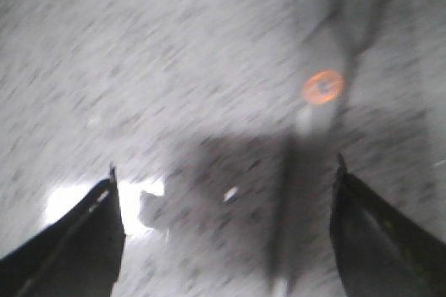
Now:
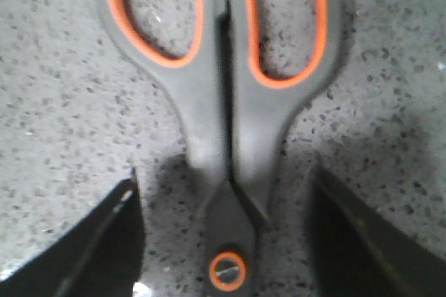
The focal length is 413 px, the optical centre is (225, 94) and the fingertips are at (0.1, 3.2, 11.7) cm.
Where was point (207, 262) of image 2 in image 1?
[304, 79]
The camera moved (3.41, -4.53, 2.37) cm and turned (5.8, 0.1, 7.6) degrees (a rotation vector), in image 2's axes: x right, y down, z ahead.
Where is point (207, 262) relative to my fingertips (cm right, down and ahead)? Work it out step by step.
Match in image 1: (304, 79)
Lens distortion: small
With the camera's turn undone = (304, 79) rotated by (-5.8, -0.1, -7.6) degrees = (303, 110)
Parallax in y = 110 - 262 = -152 px
Pixels from centre = 110 - 94 = 16 px
Depth = (focal length * move down - pixels from centre * move ahead) / parallax = (413 * (-4.53) - 16 * 2.37) / (-152) = (-1870.89 - 37.92) / (-152) = -1908.81 / (-152) = 12.6 cm
Right of the camera = (x - centre x) * depth / focal length = (207 - 225) * 12.6 / 413 = -0.5 cm
Down from the camera = (y - centre y) * depth / focal length = (262 - 94) * 12.6 / 413 = 5.1 cm
Offset = (right, down, depth) - fingertips = (-0.5, 5.1, 12.6) - (0.1, 3.2, 11.7) = (-0.6, 1.9, 0.9) cm
Between the fingers? no
